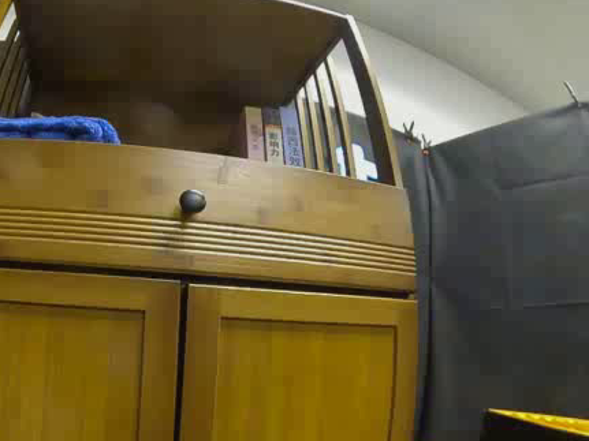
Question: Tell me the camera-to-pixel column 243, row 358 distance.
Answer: It's 0.408 meters away.

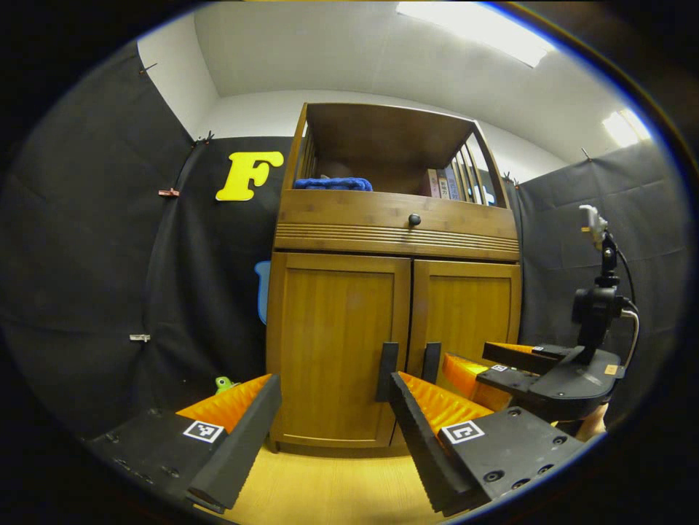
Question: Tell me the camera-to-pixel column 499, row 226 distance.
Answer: It's 0.473 meters away.

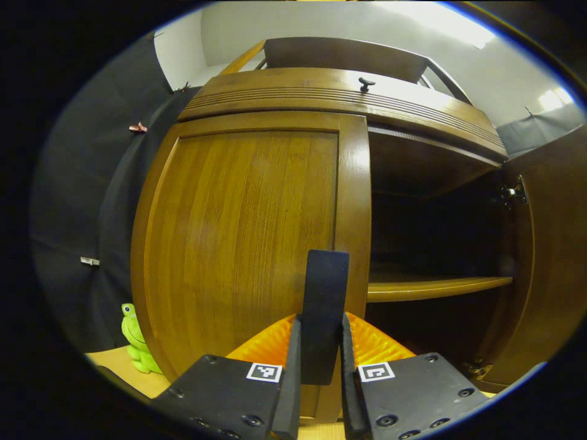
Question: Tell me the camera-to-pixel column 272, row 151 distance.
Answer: It's 0.199 meters away.

